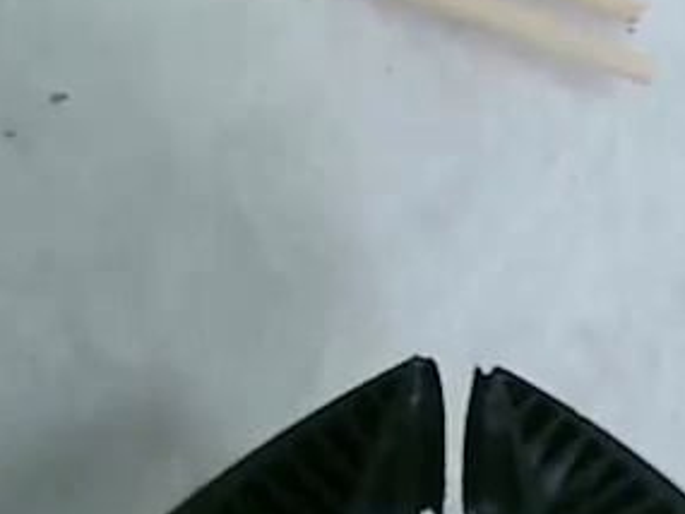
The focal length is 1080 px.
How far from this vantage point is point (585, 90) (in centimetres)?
17.5

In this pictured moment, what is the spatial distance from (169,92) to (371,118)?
2.9 cm

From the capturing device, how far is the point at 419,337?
16.2 cm

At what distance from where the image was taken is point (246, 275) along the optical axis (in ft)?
0.516

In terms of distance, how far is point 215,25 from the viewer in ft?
0.530

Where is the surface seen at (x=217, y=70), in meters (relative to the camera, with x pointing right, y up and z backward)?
(-0.018, 0.027, -0.161)

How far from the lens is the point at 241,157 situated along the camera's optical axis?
15.9 centimetres

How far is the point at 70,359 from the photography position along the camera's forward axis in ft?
0.488

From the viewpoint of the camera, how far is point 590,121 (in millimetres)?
174

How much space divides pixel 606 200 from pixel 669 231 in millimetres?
13

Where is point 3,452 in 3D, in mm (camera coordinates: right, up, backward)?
(-42, -25, -145)

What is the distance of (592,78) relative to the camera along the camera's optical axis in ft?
0.577

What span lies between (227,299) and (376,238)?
0.024 metres

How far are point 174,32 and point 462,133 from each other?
0.045m

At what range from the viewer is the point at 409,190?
0.165 metres

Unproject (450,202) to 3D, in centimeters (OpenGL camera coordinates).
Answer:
(1.7, 0.8, -16.6)

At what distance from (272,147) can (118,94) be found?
0.022 m

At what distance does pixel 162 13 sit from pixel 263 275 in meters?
0.040
